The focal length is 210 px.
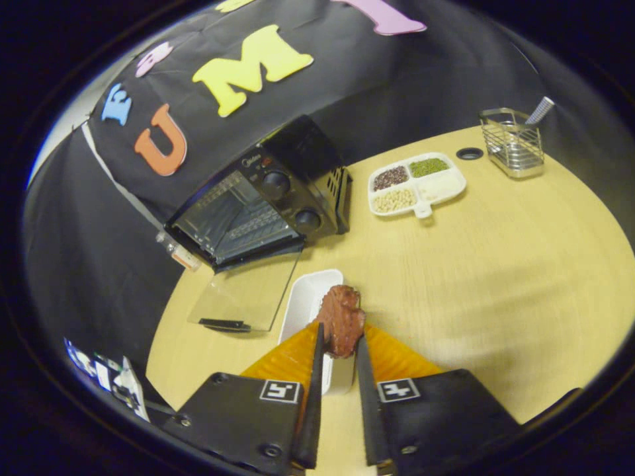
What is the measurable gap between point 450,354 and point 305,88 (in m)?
0.688

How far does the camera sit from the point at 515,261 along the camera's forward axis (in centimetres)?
14.2

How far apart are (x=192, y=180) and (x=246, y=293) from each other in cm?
62.6

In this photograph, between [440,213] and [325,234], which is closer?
[440,213]

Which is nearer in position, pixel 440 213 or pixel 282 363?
pixel 282 363

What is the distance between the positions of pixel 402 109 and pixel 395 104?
0.077 ft

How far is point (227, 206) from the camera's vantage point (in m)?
0.531

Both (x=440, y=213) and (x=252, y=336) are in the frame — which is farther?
(x=252, y=336)

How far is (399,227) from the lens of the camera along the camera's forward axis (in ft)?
0.917

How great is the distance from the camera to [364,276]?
0.828ft

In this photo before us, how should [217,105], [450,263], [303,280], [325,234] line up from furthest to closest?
[217,105] → [325,234] → [303,280] → [450,263]

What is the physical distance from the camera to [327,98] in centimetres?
45.9

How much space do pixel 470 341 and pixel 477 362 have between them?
2.5 centimetres

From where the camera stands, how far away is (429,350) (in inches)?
5.53

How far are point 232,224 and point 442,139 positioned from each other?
1.891ft

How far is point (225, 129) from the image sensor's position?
0.562m

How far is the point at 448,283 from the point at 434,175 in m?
0.209

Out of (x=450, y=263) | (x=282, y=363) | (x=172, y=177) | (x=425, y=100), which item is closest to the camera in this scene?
(x=282, y=363)

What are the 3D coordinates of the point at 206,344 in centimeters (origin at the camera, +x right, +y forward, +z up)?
(-22.6, 32.4, -23.4)

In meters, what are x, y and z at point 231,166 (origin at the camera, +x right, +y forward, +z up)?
(-0.117, 0.255, 0.109)

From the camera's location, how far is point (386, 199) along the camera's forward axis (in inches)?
12.43

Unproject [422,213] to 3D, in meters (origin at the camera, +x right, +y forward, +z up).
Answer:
(0.133, 0.247, 0.036)

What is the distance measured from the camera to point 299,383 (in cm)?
6.7
